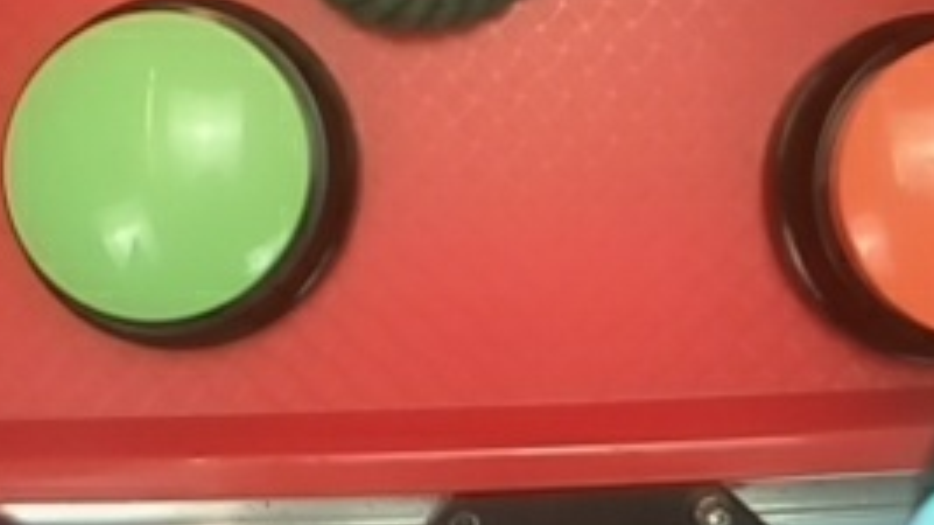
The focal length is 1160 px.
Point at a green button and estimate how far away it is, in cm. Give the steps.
Position in the image: (166, 169)
Opposite edges: (50, 57), (268, 275)
Size in the image = sqrt((268 - 50)^2 + (275 - 57)^2) = 308 px
Real size: about 6.9 cm
Distance = focal length * real size / size in the image = 1160 * 6.9 / 308 = 26.0 cm
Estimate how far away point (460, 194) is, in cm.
29.7
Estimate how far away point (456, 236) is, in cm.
29.7
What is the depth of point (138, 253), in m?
0.26
